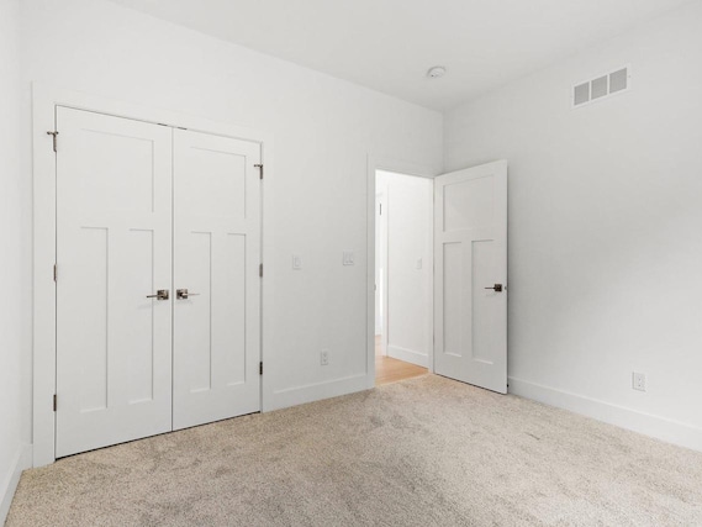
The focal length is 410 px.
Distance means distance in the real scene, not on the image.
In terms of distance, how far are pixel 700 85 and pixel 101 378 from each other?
4048 mm

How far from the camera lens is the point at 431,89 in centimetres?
367

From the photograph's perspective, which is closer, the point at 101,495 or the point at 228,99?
the point at 101,495

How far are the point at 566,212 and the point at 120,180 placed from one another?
10.4 feet

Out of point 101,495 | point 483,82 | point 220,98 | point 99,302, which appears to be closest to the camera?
point 101,495

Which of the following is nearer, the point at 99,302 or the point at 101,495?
the point at 101,495

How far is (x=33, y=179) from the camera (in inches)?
89.2

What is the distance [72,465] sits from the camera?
2259 mm

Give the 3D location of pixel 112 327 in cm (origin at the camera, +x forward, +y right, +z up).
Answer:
(250, -145, -39)

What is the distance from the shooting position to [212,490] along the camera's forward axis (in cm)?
202

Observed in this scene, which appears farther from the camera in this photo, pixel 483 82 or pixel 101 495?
pixel 483 82

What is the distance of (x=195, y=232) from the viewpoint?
279cm

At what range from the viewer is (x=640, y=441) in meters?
2.60

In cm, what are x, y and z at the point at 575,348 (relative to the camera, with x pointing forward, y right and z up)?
(312, 172, -65)

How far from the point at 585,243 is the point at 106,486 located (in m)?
3.39

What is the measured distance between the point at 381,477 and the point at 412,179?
10.7ft

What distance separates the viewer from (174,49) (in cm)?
271

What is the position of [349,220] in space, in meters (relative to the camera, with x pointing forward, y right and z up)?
(3.53, -0.01, 0.37)

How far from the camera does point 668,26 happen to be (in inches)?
103

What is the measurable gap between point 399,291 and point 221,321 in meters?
2.45

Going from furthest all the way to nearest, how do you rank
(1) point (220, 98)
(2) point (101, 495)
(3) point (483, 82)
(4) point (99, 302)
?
1. (3) point (483, 82)
2. (1) point (220, 98)
3. (4) point (99, 302)
4. (2) point (101, 495)

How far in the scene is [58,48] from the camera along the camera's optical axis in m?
2.34

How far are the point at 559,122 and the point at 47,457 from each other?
411 cm
